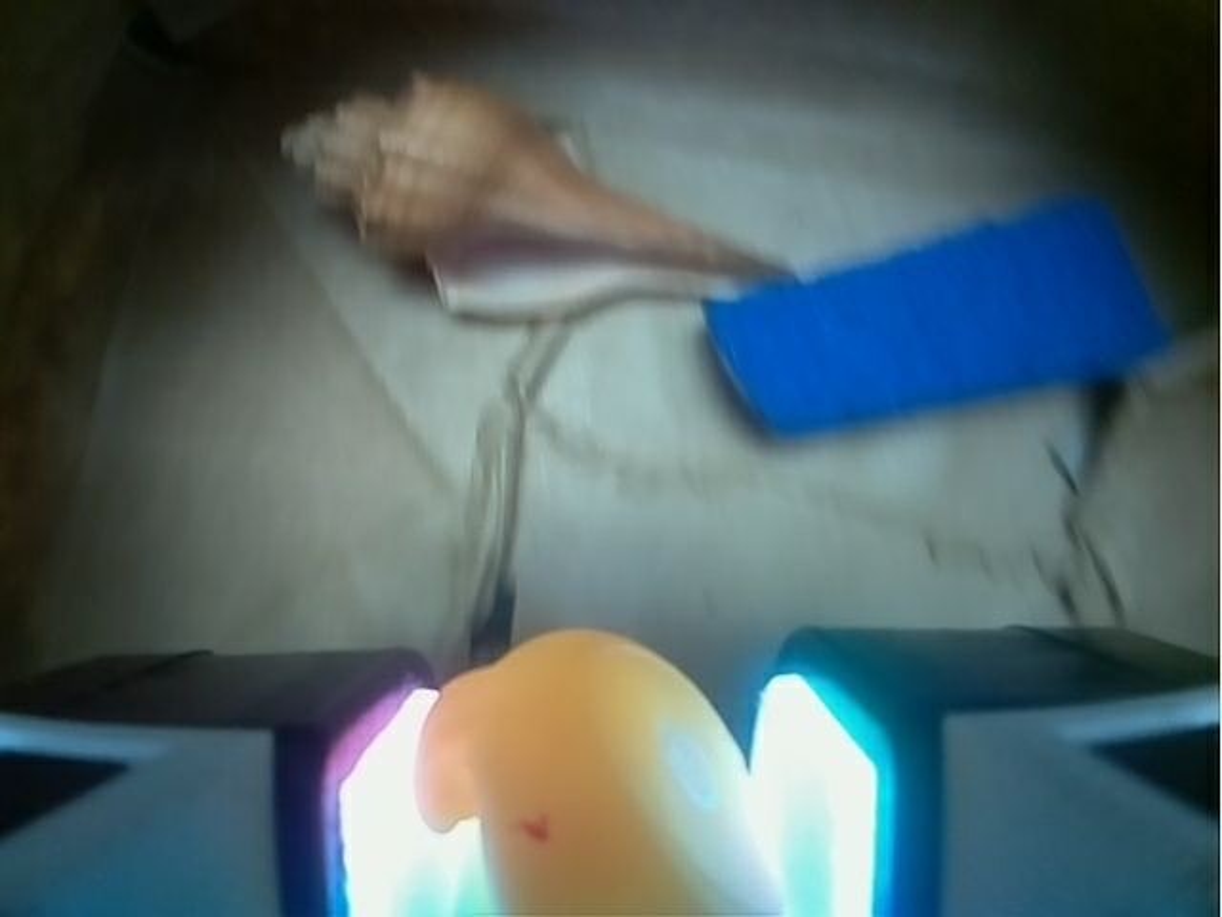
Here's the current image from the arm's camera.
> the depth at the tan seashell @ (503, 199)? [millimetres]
Roughly 98 millimetres.
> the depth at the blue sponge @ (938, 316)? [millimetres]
Roughly 93 millimetres.
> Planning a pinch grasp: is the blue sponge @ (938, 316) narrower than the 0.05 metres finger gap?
Yes.
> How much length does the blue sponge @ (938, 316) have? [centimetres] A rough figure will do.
7 centimetres or so.
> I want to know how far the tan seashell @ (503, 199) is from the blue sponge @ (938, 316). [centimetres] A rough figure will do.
My estimate is 7 centimetres.
